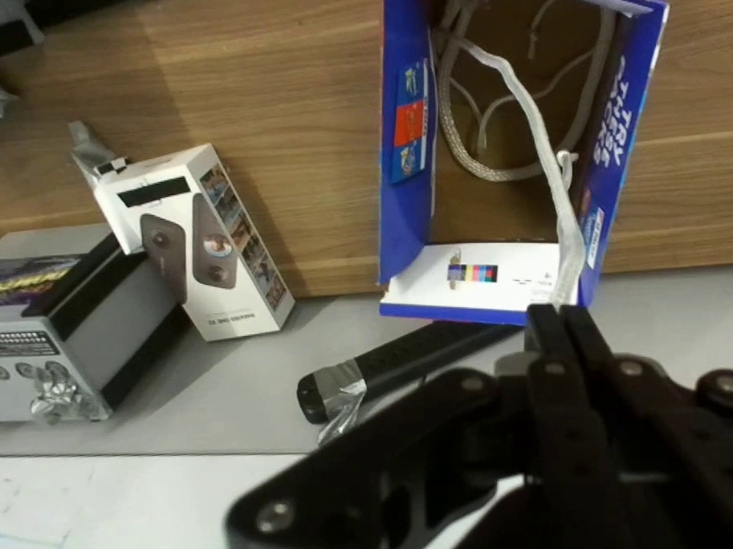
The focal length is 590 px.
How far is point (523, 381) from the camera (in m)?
0.128
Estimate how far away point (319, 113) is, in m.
0.628
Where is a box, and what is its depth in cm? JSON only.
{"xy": [169, 202], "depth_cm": 64.7}
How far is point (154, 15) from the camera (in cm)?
59.3
